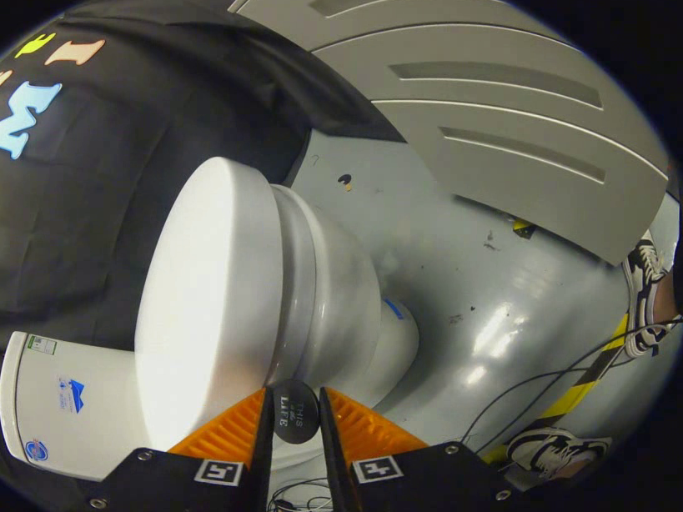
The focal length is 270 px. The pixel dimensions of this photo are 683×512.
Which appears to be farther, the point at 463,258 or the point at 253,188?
the point at 463,258

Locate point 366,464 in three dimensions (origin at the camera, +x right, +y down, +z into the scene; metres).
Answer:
(0.012, 0.072, 0.060)

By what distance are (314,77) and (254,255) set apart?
886 mm

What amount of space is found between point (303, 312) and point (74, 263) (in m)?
0.982

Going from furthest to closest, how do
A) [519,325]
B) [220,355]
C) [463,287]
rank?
1. [463,287]
2. [519,325]
3. [220,355]

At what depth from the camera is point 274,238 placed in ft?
0.513

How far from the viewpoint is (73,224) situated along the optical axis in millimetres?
572

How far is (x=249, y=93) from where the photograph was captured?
811 mm

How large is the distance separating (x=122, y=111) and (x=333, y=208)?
0.828 m

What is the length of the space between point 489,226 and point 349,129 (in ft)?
1.840

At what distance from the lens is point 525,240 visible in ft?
1.379

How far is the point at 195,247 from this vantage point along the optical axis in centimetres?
18.1

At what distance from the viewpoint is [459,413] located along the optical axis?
384mm

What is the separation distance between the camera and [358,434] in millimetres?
89

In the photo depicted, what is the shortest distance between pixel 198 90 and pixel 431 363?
114.6 centimetres

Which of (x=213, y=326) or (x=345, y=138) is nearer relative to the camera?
(x=213, y=326)

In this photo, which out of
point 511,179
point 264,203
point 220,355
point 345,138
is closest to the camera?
point 220,355

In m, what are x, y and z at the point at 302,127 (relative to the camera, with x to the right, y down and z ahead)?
(-0.130, -0.578, 0.948)

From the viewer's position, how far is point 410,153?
0.632 meters

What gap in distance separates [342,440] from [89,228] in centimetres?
100.3

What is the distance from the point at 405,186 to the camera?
61.6cm

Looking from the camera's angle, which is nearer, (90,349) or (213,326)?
(213,326)

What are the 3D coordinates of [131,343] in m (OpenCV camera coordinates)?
(-0.825, 0.392, 0.795)
